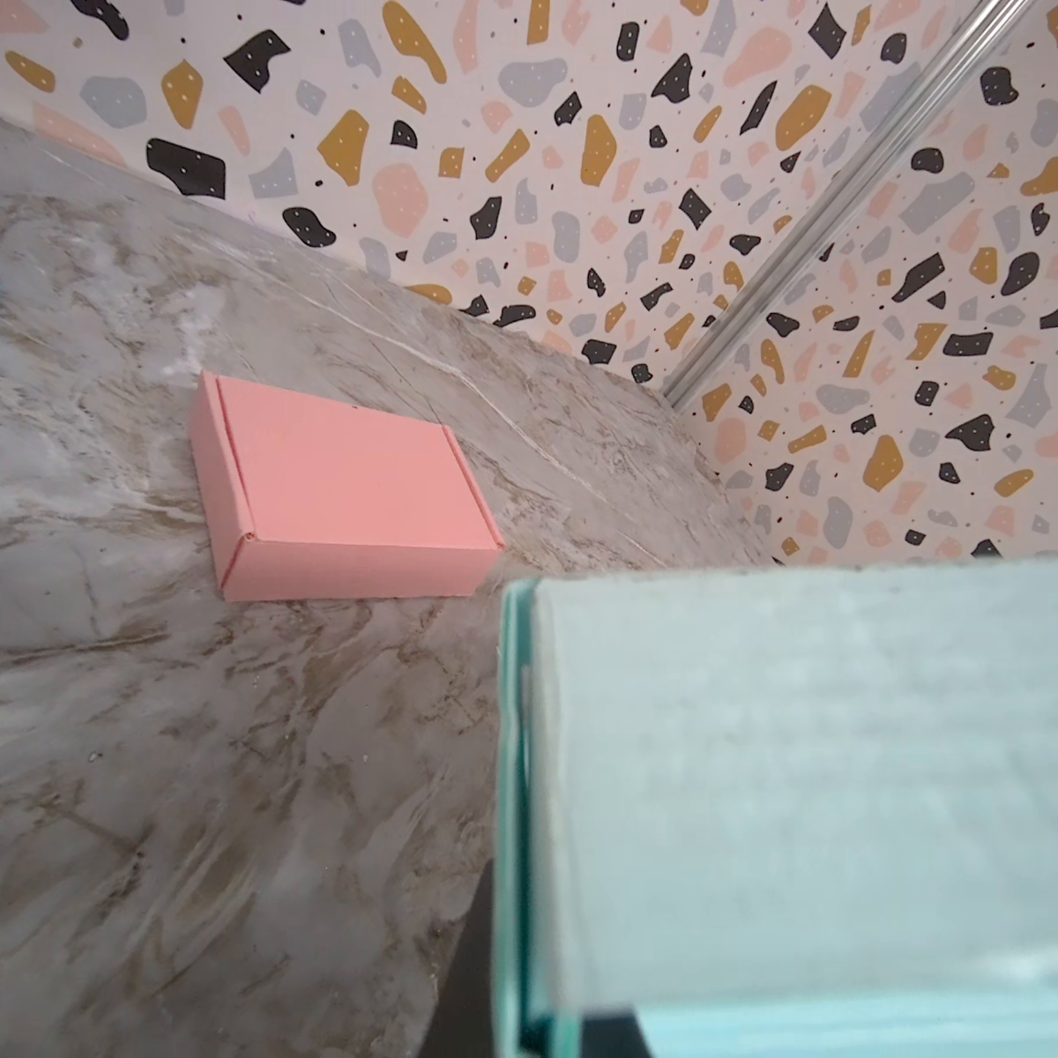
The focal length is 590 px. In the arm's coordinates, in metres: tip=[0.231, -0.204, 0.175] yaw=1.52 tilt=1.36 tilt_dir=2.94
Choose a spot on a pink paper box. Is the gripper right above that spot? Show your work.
Pink paper box: at (343, 497)
Spot straight below the gripper: (524, 901)
Offset right in the image ≈ -0.029 m
Offset up in the image ≈ 0.212 m
Image right, in the arm's axes = (cos(yaw), sin(yaw)) = (cos(1.52), sin(1.52)) = (0.051, 0.999)
Image up, in the arm's axes = (-sin(yaw), cos(yaw)) = (-0.999, 0.051)
Move = offset right · image right + offset up · image up = -0.029 · (0.051, 0.999) + 0.212 · (-0.999, 0.051) = (-0.213, -0.018) m
Goal = tip + move = (0.231, -0.204) + (-0.213, -0.018) = (0.018, -0.222) m
Distance to move = √((-0.213)² + (-0.018)²) = 0.214 m
Lined up (within 0.02 m)? 0.214 ≥ 0.02, so no
